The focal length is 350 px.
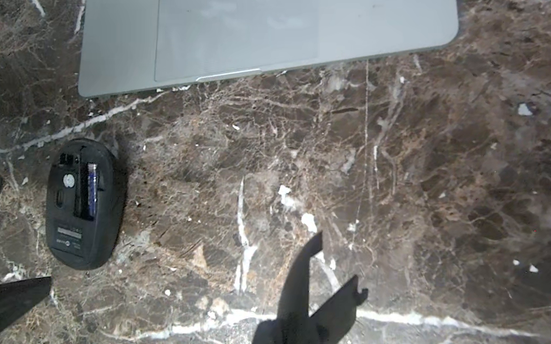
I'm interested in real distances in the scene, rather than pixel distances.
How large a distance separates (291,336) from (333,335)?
0.094ft

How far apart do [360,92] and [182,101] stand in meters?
0.142

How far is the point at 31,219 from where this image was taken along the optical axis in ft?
1.107

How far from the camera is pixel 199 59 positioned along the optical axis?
0.890ft

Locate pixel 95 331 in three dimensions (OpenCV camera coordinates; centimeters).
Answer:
(-14.4, 11.7, 30.0)

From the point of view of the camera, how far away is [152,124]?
29.3 cm

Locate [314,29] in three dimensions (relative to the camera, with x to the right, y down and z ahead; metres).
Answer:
(0.027, -0.092, 0.234)

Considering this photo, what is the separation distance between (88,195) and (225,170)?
4.46 inches

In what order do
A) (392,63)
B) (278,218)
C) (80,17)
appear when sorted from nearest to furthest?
(392,63)
(278,218)
(80,17)

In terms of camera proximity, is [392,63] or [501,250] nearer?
[501,250]

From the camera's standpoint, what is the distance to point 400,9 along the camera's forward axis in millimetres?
211

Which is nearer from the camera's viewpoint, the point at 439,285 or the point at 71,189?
the point at 439,285

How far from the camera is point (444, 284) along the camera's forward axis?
20.6cm

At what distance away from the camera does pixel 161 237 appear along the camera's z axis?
0.281 metres

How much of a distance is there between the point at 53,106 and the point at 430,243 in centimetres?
34.3

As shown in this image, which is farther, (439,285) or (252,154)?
(252,154)

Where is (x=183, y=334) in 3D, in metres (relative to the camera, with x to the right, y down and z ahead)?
(-0.066, 0.107, 0.269)

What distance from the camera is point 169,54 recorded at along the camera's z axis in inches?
11.12

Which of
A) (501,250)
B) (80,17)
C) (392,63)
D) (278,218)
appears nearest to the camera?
(501,250)

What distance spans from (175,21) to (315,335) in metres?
0.263

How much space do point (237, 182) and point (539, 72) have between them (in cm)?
19.7

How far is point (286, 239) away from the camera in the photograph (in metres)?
0.243

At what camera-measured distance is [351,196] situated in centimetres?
22.8
